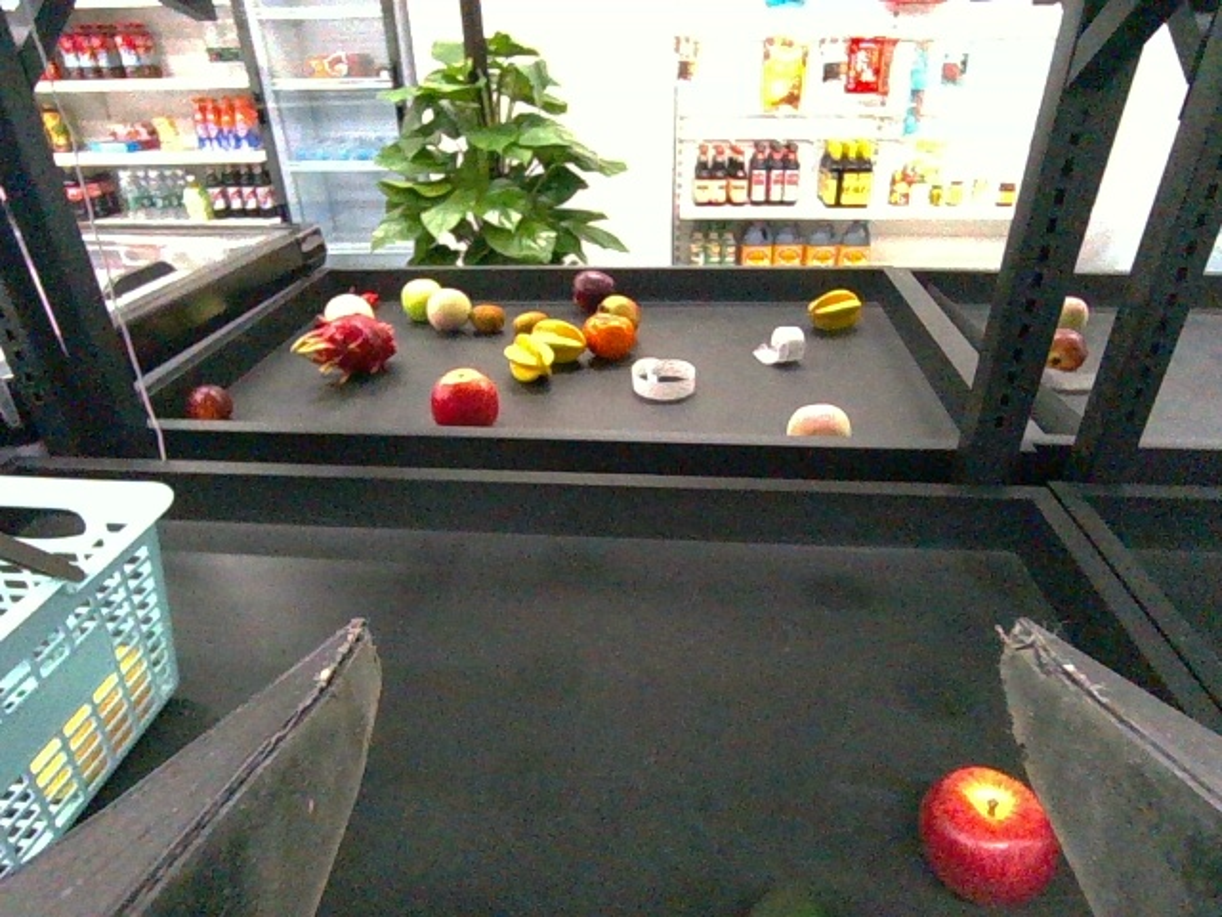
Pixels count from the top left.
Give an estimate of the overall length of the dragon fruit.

around 135 mm

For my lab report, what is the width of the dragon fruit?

around 90 mm

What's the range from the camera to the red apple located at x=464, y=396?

around 1045 mm

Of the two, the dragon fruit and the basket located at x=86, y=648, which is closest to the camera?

the basket

